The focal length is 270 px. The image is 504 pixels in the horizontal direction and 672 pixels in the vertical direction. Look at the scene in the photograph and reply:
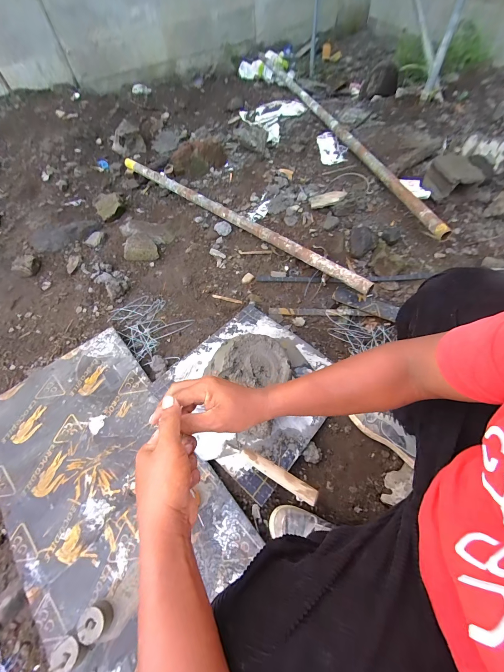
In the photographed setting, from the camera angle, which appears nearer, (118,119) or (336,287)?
(336,287)

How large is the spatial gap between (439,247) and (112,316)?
53.60 inches

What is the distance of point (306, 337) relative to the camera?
91.8 cm

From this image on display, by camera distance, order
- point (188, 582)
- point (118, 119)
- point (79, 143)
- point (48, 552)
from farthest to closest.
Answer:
1. point (118, 119)
2. point (79, 143)
3. point (48, 552)
4. point (188, 582)

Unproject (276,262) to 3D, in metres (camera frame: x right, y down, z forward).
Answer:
(0.100, -0.305, 1.119)

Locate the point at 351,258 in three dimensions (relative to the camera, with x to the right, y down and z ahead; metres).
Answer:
(0.419, -0.327, 1.133)

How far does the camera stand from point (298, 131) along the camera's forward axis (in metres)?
1.642

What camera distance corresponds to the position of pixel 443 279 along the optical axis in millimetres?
408

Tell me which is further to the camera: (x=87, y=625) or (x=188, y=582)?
(x=87, y=625)

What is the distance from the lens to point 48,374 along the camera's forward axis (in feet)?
2.721

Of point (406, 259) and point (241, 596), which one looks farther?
point (406, 259)

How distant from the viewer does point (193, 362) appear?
0.827 m

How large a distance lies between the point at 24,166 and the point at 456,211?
2.394 meters

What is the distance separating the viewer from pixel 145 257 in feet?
3.502

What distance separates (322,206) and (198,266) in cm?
65.6

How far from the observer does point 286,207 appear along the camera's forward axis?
1.265 meters

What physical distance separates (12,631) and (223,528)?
500 mm

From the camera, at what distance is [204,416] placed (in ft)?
1.128

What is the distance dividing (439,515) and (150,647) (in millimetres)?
302

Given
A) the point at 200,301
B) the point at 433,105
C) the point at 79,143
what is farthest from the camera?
the point at 433,105

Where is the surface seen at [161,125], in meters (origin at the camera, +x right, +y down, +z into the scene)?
(-0.560, -1.303, 1.672)

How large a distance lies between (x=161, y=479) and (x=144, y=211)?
4.472 ft

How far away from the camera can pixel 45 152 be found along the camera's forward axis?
157.4 centimetres
